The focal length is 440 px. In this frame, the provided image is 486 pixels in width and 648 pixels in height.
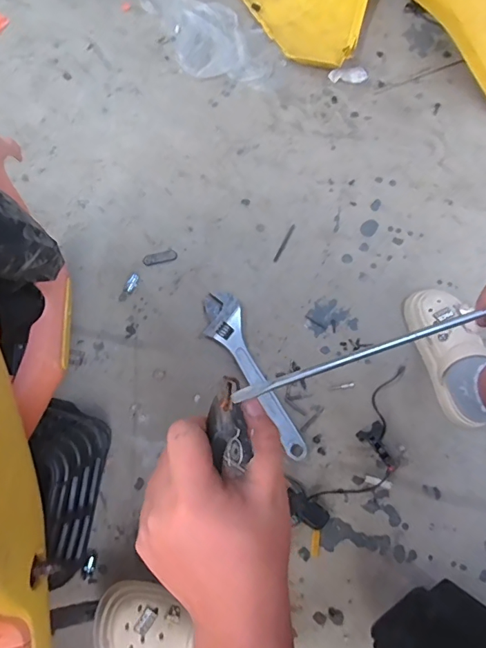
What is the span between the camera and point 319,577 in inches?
29.87

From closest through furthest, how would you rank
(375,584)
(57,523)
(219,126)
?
(57,523) → (375,584) → (219,126)

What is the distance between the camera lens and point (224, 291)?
0.884 metres

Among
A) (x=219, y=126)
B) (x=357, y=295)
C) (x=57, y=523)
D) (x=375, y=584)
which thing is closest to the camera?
(x=57, y=523)

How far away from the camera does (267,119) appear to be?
1002 millimetres

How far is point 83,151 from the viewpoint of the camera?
0.984 m

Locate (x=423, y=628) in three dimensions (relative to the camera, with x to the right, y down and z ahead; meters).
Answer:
(0.261, 0.439, 0.637)

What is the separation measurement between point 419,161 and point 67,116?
0.798 meters

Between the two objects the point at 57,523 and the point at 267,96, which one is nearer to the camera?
the point at 57,523

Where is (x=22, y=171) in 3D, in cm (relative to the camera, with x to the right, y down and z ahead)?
(-47.8, -33.0, 95.6)

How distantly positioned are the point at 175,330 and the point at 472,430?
59.5cm

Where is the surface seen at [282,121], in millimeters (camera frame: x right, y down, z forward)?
(89, -459, 1002)

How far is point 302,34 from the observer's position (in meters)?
1.057

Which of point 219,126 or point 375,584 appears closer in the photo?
point 375,584

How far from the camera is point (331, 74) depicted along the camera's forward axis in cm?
101.8

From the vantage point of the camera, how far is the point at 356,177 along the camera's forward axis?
96.4cm

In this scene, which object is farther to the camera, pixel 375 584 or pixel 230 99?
pixel 230 99

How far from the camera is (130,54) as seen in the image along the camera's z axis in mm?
1053

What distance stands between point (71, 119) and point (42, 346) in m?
0.650

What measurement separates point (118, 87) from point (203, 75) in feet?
0.657

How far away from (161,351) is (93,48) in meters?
0.769

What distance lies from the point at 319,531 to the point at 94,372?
1.665 ft

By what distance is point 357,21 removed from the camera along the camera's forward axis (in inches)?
40.90
